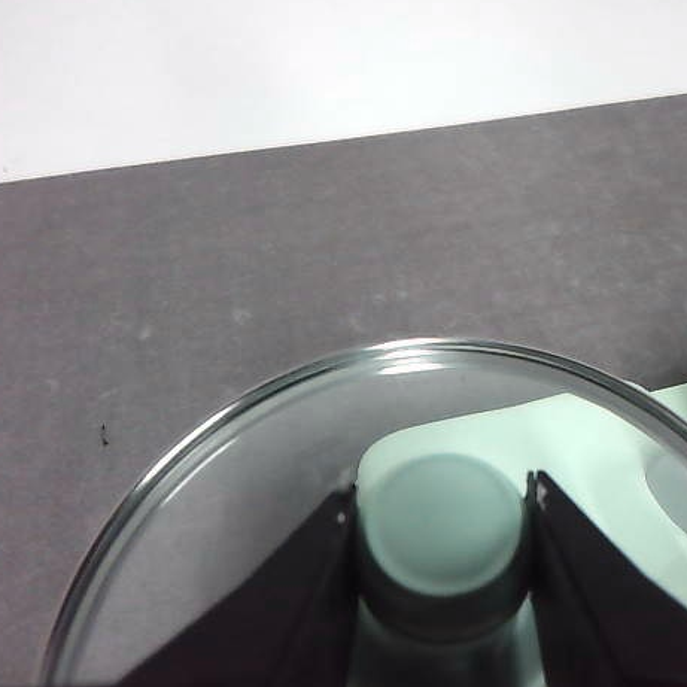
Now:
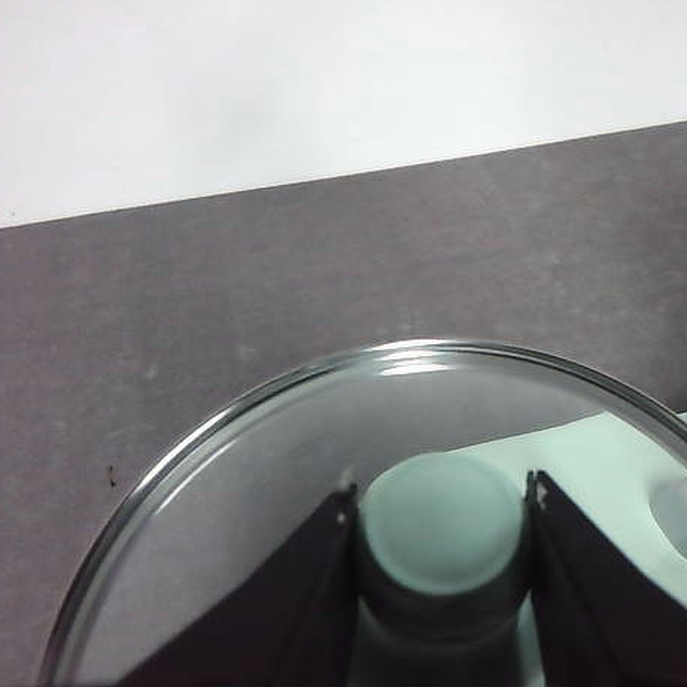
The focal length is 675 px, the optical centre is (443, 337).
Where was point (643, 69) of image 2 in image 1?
[649, 37]
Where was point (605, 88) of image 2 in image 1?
[611, 56]
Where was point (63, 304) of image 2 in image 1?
[55, 263]
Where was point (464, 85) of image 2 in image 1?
[467, 49]
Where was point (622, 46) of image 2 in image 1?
[629, 13]
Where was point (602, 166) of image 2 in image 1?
[605, 136]
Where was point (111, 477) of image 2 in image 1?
[103, 437]
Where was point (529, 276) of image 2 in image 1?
[529, 246]
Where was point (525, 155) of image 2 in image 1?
[527, 123]
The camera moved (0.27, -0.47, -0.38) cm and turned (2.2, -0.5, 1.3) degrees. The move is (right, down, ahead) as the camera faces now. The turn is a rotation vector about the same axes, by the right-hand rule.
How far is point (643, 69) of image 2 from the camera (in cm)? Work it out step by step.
Same point in image 1: (649, 37)
Lens distortion: small
Without the rotation = (649, 37) rotated by (-2.2, 0.5, -1.3) degrees = (646, 62)
Shift in y = 62 − 69 = -7 px, too small to triangulate
Depth ≈ 68.2 cm
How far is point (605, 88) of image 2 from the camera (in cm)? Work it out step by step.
Same point in image 1: (611, 56)
Lens distortion: small
Without the rotation = (611, 56) rotated by (-2.2, 0.5, -1.3) degrees = (609, 82)
Shift in y = 82 − 88 = -6 px, too small to triangulate
Depth ≈ 68.4 cm
